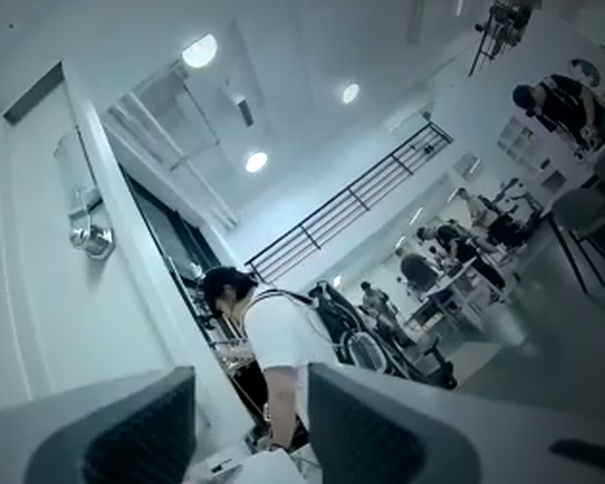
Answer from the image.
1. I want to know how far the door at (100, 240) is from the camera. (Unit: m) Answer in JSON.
{"value_m": 0.158}
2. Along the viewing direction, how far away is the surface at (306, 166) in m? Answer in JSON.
{"value_m": 6.735}
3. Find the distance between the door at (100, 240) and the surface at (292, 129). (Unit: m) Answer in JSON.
{"value_m": 6.068}
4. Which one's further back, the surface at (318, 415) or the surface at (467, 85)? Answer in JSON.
{"value": "surface at (467, 85)"}
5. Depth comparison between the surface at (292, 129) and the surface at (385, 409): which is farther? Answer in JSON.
{"value": "surface at (292, 129)"}
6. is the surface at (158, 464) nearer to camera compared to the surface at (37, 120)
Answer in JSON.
{"value": true}
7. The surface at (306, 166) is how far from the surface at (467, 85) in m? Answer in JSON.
{"value_m": 3.876}
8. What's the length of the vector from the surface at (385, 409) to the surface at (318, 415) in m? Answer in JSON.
{"value_m": 0.038}
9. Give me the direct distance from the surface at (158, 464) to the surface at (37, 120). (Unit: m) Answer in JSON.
{"value_m": 0.372}
